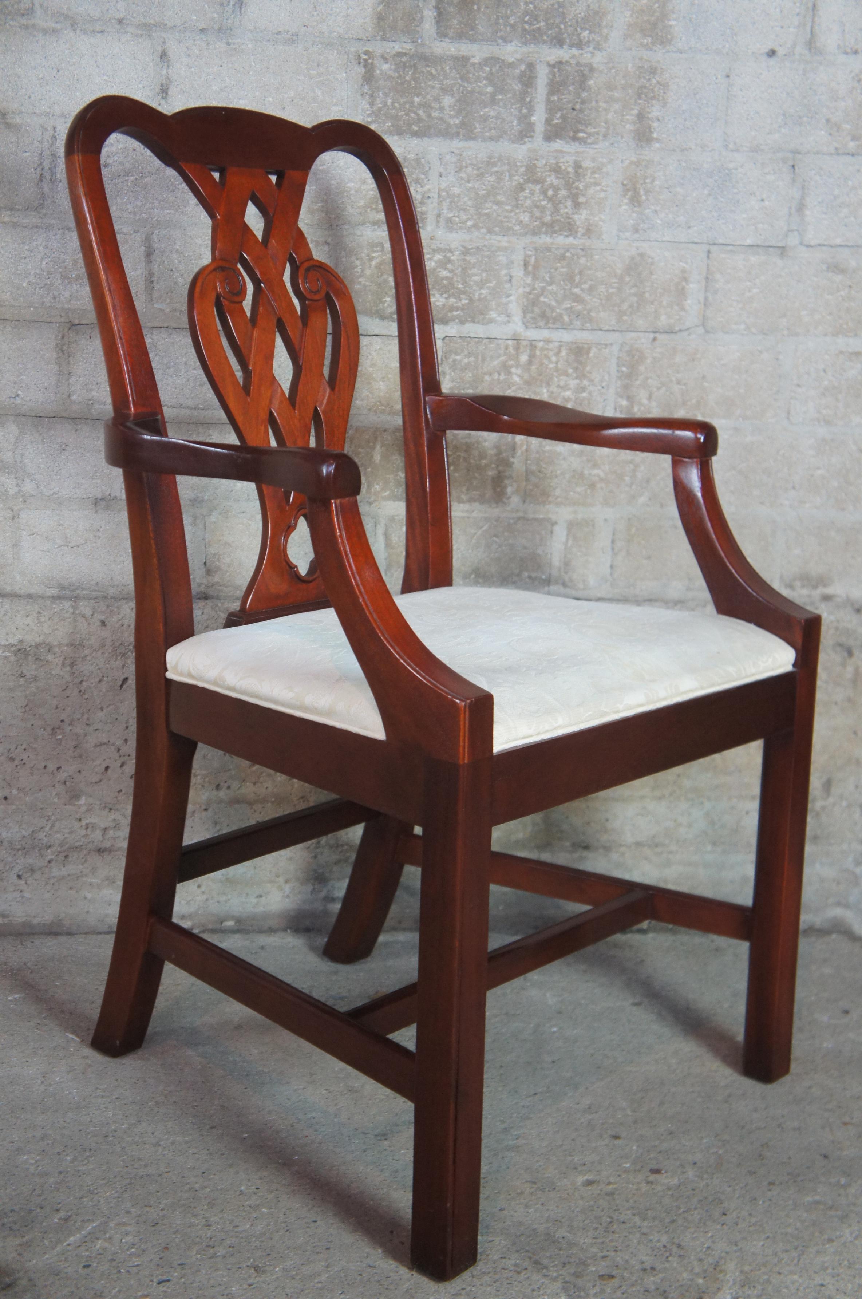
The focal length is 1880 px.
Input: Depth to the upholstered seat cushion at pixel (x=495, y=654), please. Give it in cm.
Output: About 167.5 centimeters
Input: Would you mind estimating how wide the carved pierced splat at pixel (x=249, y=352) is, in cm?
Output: About 16.1 centimeters
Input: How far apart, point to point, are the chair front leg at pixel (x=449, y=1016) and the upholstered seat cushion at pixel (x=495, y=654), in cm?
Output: About 32.3 centimeters
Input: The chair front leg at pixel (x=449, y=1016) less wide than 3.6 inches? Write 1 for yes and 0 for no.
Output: 1
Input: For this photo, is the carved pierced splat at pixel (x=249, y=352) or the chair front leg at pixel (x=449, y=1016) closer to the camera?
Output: The chair front leg
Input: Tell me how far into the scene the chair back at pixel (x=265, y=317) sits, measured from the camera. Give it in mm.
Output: About 1878 millimeters
